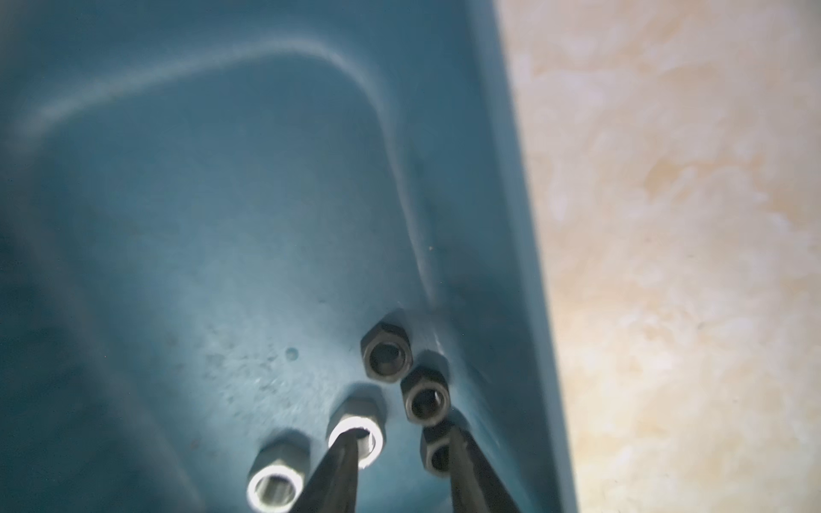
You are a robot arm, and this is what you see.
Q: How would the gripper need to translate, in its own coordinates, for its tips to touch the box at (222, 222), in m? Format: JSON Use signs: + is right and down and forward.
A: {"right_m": -0.073, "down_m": -0.054, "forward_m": 0.046}
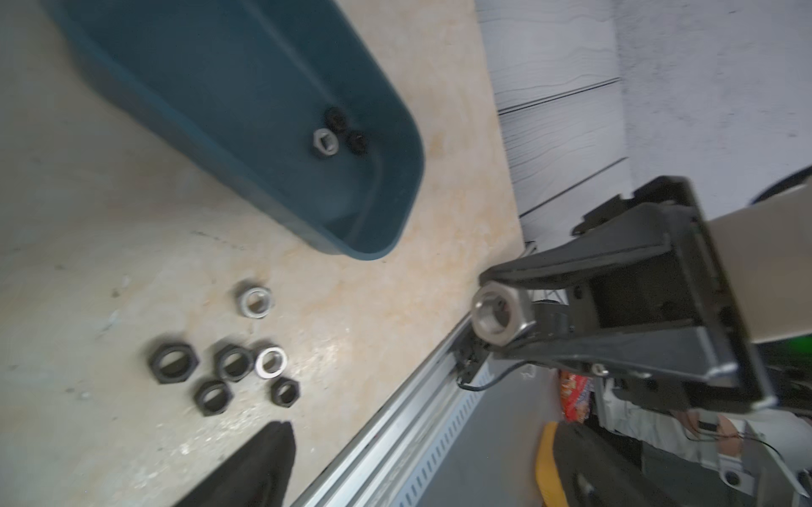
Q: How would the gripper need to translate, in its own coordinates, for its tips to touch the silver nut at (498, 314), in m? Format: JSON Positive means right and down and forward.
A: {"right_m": 0.034, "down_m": -0.019, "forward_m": 0.035}
